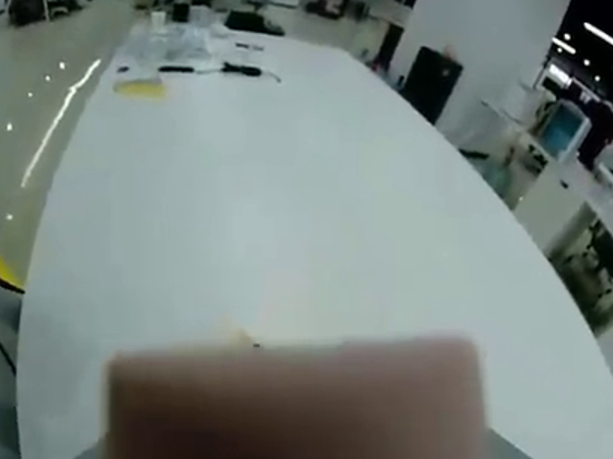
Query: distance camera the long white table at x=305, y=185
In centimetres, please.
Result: 64.0
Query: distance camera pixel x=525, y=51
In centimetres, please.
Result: 214.5
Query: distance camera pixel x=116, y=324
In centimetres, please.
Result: 33.9
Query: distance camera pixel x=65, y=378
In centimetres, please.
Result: 26.6
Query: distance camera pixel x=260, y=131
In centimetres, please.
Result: 73.3
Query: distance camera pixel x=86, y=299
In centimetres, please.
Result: 34.3
